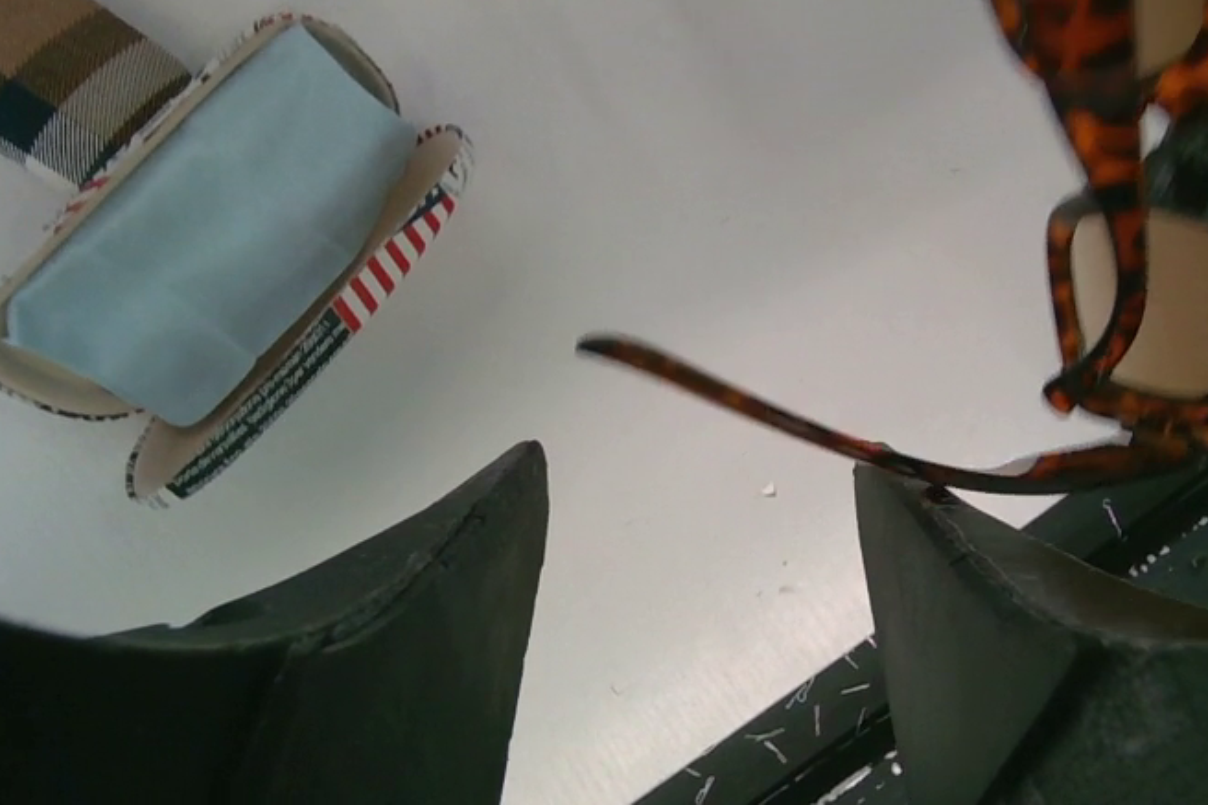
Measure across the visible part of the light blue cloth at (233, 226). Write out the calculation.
Real size: about 13.6 cm
Opposite edges: (90, 378), (362, 91)
Apparent size = sqrt((362 - 90)^2 + (378 - 91)^2) = 395 px
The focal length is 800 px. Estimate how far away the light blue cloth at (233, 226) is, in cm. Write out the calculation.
Depth = focal length * real size / apparent size = 800 * 13.6 / 395 = 27.5 cm
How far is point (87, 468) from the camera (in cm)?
28.5
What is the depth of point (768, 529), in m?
0.313
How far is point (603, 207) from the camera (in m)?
0.313
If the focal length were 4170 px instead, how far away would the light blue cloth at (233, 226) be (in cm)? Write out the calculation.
Depth = focal length * real size / apparent size = 4170 * 13.6 / 395 = 143.6 cm
